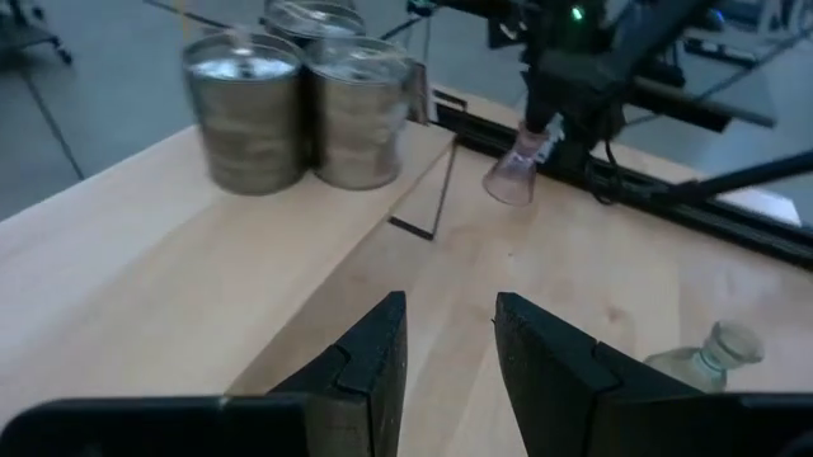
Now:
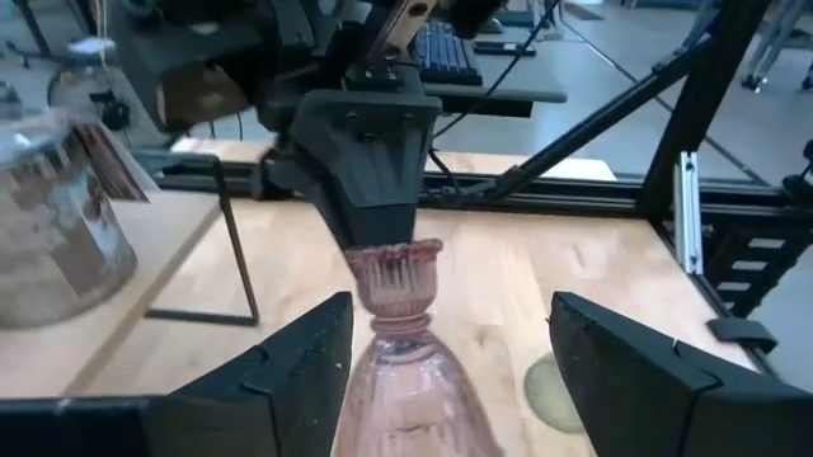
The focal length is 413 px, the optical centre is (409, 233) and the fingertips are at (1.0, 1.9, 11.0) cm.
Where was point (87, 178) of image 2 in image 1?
[408, 101]
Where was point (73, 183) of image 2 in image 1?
[404, 103]
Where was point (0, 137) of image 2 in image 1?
[375, 63]
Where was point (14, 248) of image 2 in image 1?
[364, 135]
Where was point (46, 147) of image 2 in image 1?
[402, 77]
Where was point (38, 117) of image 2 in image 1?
[396, 53]
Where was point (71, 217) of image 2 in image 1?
[394, 125]
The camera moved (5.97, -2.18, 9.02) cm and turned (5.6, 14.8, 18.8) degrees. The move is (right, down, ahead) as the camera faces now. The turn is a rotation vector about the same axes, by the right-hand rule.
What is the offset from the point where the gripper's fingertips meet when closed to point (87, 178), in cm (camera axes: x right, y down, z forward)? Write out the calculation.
In image 1: (408, 101)
Lens distortion: small
Corrected for the turn = (408, 101) rotated by (-5.6, -14.8, -18.8) degrees = (264, 164)
Disparity in x = 264 - 87 = 177 px
Pixels from centre = 264 - 409 = -145 px
Depth = (focal length * move right - pixels from centre * move ahead) / disparity = (413 * 5.97 - (-145) * 9.02) / 177 = (2465.61 - (-1307.9)) / 177 = 3773.51 / 177 = 21.3 cm
Right of the camera ≈ -16.9 cm
Down from the camera ≈ -2.9 cm
Offset = (right, down, depth) - fingertips = (-16.9, -2.9, 21.3) - (1.0, 1.9, 11.0) = (-17.9, -4.8, 10.3) cm
Would closing now pinch that exact spot? no
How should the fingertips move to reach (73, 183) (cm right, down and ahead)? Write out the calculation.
In image 1: (404, 103)
Lens distortion: small
Corrected for the turn = (404, 103) rotated by (-5.6, -14.8, -18.8) degrees = (261, 167)
Disparity in x = 261 - 73 = 188 px
Pixels from centre = 261 - 409 = -148 px
Depth = (focal length * move right - pixels from centre * move ahead) / disparity = (413 * 5.97 - (-148) * 9.02) / 188 = (2465.61 - (-1334.96)) / 188 = 3800.57 / 188 = 20.2 cm
Right of the camera ≈ -16.7 cm
Down from the camera ≈ -2.5 cm
Offset = (right, down, depth) - fingertips = (-16.7, -2.5, 20.2) - (1.0, 1.9, 11.0) = (-17.7, -4.4, 9.2) cm
Would closing now pinch that exact spot? no
